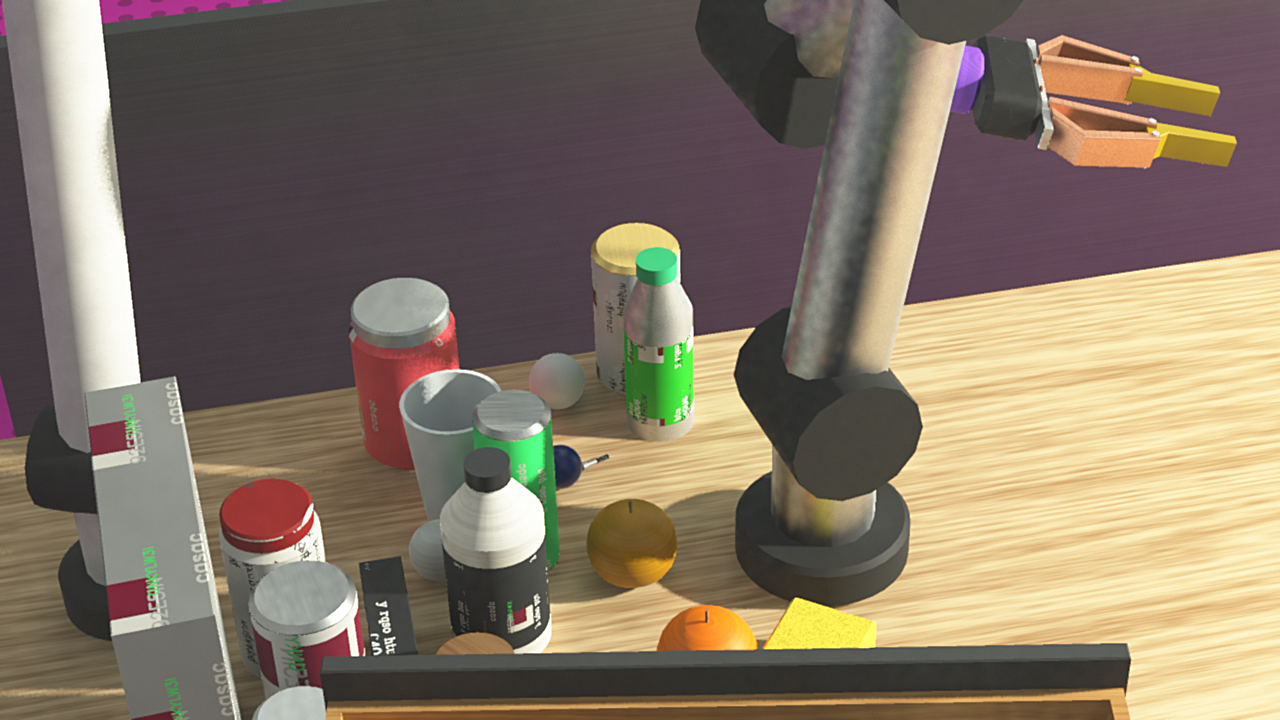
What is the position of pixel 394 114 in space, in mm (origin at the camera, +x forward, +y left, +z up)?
(1867, 206, 206)

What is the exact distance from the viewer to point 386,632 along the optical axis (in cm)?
141.7

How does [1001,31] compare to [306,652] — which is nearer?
[306,652]

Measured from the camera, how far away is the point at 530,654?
3.760 feet

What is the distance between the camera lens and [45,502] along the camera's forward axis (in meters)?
1.461

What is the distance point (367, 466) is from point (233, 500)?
235mm

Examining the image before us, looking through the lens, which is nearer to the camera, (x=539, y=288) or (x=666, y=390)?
(x=666, y=390)

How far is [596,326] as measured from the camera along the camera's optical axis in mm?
1692

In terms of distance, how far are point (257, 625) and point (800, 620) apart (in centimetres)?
35.2

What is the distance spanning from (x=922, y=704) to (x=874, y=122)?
37.2cm

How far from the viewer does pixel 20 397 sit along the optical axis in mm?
1958

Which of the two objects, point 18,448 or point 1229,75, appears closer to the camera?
point 18,448

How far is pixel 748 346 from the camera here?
1.494 m

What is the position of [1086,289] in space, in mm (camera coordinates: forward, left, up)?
(1808, -363, 57)

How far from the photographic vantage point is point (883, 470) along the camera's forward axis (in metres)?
1.471

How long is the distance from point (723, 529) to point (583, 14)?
495 mm

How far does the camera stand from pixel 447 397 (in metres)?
1.579
